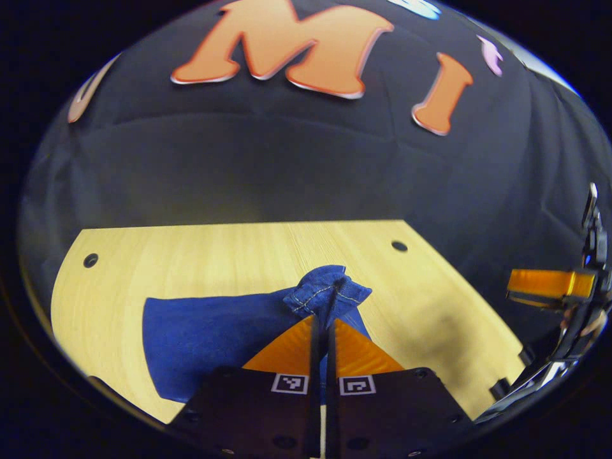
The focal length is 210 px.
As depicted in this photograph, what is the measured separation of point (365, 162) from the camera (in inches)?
17.87

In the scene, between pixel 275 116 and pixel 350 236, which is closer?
pixel 275 116

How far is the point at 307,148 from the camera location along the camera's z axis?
15.23 inches

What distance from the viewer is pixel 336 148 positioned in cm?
40.4

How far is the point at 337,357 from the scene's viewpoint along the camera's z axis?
0.275 feet

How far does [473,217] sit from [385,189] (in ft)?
1.504

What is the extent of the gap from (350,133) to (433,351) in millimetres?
539

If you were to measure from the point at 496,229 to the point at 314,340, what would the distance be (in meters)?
0.884

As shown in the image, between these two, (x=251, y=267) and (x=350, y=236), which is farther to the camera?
(x=350, y=236)

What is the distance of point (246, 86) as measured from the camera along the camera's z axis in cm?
25.9

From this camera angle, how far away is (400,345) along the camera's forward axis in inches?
11.36

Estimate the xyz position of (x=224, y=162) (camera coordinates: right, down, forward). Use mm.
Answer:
(-161, -149, 359)

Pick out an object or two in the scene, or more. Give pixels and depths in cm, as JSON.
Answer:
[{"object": "wooden table", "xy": [203, 249], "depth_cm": 43.5}]

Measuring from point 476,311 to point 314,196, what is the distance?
572 millimetres

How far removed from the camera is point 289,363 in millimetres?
79

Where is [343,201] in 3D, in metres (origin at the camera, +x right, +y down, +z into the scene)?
(0.101, -0.085, 0.537)

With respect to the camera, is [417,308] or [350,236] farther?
[350,236]

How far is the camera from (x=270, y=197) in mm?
462
